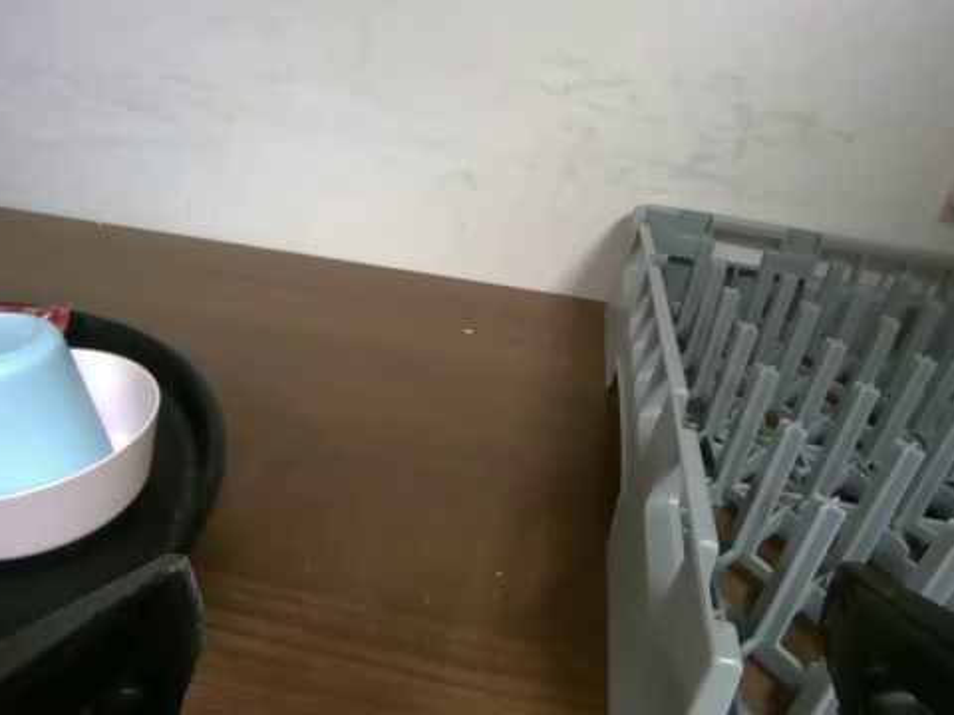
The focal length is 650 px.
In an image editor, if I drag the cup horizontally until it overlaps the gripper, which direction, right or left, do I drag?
right
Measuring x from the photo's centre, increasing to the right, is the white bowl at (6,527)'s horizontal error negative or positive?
negative
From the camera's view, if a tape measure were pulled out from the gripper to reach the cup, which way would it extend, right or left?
left
